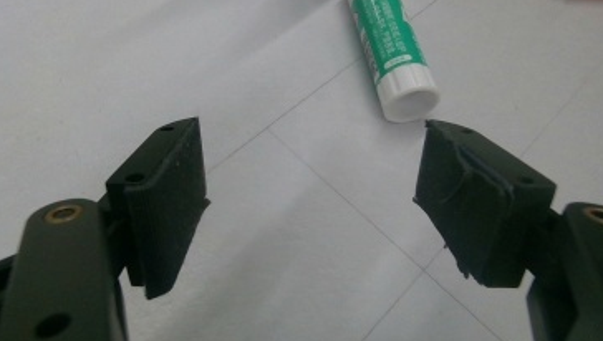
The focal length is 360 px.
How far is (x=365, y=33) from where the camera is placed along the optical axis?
0.182m

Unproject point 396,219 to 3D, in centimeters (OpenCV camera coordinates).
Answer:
(4.0, 2.1, 15.2)

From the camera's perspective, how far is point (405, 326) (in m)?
0.132

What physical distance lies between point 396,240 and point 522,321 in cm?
5.3

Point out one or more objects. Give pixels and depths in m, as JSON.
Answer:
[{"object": "green-and-white glue stick", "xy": [391, 50], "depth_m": 0.166}]

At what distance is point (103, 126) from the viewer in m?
0.168

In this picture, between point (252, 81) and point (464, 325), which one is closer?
point (464, 325)

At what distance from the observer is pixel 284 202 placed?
154mm

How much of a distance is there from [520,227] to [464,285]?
0.073 meters

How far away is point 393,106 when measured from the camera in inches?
6.41

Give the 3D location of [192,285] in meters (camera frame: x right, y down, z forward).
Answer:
(-0.042, 0.044, 0.136)

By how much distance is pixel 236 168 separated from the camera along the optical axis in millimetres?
161

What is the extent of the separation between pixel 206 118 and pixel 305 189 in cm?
6.1

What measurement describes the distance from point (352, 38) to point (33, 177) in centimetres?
17.2

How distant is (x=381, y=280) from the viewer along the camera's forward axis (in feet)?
0.459

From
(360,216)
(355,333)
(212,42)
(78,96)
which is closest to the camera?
(355,333)

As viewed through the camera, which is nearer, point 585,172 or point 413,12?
point 585,172

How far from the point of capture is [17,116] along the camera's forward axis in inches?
6.65
